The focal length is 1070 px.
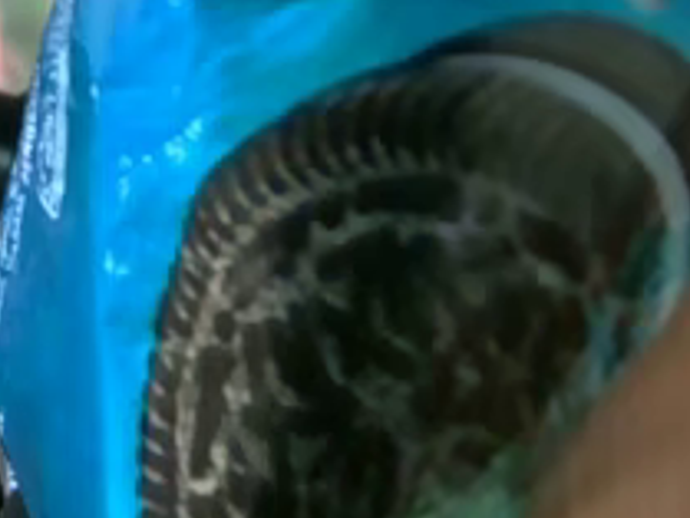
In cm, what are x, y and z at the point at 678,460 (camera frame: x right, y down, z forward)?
(10.1, 6.2, 37.2)

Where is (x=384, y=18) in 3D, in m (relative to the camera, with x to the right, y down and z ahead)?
(0.002, -0.015, 0.066)

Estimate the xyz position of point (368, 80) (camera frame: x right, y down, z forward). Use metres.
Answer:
(0.001, -0.011, 0.065)

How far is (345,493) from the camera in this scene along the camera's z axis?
2.56 inches

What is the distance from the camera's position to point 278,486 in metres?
0.063

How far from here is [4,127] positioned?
346mm

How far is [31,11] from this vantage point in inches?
37.22

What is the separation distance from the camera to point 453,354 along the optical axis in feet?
0.221

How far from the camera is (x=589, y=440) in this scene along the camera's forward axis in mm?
387

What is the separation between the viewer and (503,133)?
0.068 metres

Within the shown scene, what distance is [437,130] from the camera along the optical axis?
0.218 feet

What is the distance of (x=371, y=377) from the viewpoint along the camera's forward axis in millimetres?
65
